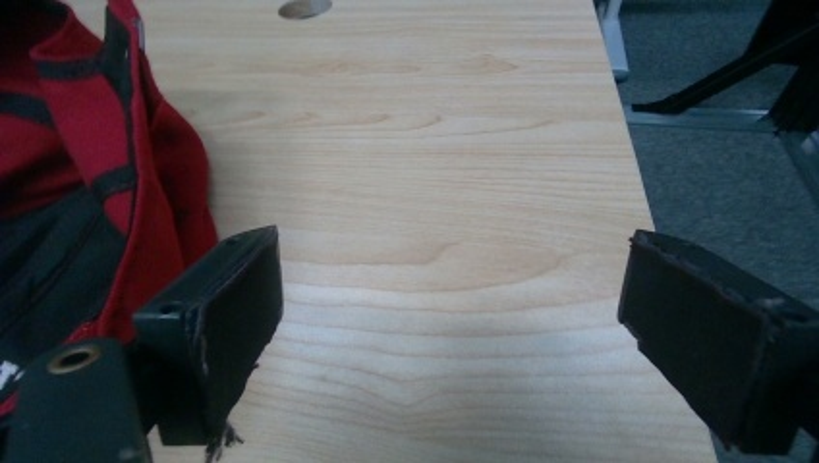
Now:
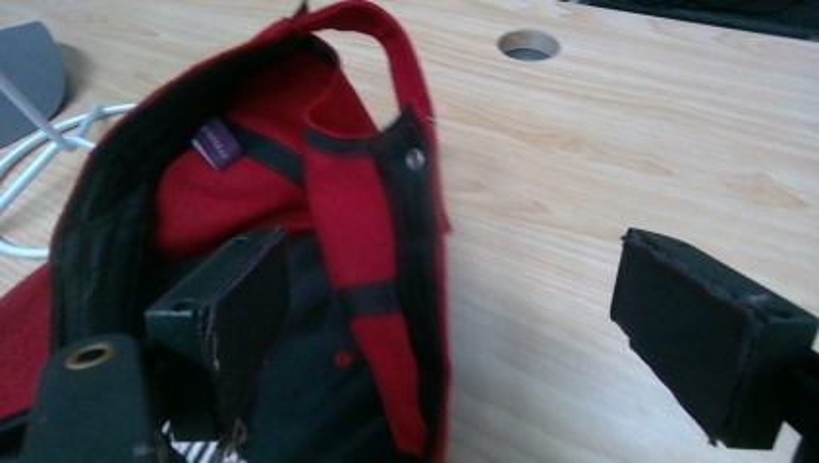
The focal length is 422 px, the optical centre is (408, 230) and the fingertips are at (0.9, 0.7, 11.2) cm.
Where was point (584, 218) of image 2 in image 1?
[348, 114]
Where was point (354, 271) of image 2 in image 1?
[99, 164]
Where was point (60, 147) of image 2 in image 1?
out of view
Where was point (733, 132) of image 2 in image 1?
[466, 32]
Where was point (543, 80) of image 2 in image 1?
[317, 29]
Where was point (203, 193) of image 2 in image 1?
out of view
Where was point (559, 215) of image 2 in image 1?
[327, 116]
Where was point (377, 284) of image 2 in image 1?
[120, 168]
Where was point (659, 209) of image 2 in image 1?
[409, 93]
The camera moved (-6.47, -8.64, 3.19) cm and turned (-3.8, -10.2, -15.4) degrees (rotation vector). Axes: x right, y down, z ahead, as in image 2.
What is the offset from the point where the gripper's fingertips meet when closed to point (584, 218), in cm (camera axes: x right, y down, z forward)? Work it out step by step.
In image 1: (348, 114)
Lens distortion: small
Corrected for the turn = (348, 114) rotated by (3.8, 10.2, 15.4) degrees = (459, 82)
Parallax in y = 82 - 218 = -136 px
Pixels from centre = 82 - 230 = -148 px
Depth = (focal length * move down - pixels from centre * move ahead) / parallax = (422 * (-8.64) - (-148) * 3.19) / (-136) = (-3646.08 - (-472.12)) / (-136) = -3173.96 / (-136) = 23.3 cm
Right of the camera = (x - centre x) * depth / focal length = (584 - 408) * 23.3 / 422 = 9.7 cm
Down from the camera = (y - centre y) * depth / focal length = (218 - 230) * 23.3 / 422 = -0.7 cm
Offset = (right, down, depth) - fingertips = (9.7, -0.7, 23.3) - (0.9, 0.7, 11.2) = (8.8, -1.4, 12.1) cm
Between the fingers? no
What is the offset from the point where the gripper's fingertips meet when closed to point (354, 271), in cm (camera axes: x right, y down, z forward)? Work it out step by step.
In image 1: (99, 164)
Lens distortion: small
Corrected for the turn = (99, 164) rotated by (3.8, 10.2, 15.4) degrees = (226, 79)
Parallax in y = 79 - 271 = -192 px
Pixels from centre = 79 - 230 = -151 px
Depth = (focal length * move down - pixels from centre * move ahead) / parallax = (422 * (-8.64) - (-151) * 3.19) / (-192) = (-3646.08 - (-481.69)) / (-192) = -3164.39 / (-192) = 16.5 cm
Right of the camera = (x - centre x) * depth / focal length = (354 - 408) * 16.5 / 422 = -2.1 cm
Down from the camera = (y - centre y) * depth / focal length = (271 - 230) * 16.5 / 422 = 1.6 cm
Offset = (right, down, depth) - fingertips = (-2.1, 1.6, 16.5) - (0.9, 0.7, 11.2) = (-3.0, 0.9, 5.3) cm
Between the fingers? no
